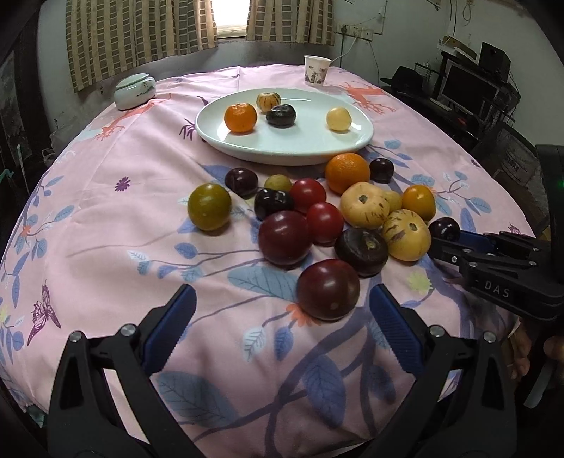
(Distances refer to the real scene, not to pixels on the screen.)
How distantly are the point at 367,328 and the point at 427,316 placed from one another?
0.152 ft

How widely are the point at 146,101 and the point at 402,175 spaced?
654mm

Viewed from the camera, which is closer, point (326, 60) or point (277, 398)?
point (277, 398)

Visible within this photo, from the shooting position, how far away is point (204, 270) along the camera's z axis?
155mm

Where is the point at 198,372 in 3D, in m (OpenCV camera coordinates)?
(-0.049, 0.088, 0.099)

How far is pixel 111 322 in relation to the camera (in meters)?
0.115

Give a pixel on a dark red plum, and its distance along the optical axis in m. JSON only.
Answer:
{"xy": [328, 289], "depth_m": 0.117}

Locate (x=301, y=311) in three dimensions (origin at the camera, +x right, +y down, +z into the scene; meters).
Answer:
(0.012, 0.056, 0.130)

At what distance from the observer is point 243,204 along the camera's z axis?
194 millimetres

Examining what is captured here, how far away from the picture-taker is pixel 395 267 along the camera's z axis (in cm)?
16.2

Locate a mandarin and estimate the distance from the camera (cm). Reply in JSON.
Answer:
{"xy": [240, 117], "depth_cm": 26.2}

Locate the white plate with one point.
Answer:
[282,148]

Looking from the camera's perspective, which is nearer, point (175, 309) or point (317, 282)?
point (175, 309)

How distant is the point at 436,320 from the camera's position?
0.365ft

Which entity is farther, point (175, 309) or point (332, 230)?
point (332, 230)

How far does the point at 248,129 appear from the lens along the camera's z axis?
27.8 cm

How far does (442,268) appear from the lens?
158 mm

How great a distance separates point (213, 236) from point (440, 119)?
1184 millimetres

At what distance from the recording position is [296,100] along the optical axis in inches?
14.11

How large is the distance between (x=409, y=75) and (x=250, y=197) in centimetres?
135.4
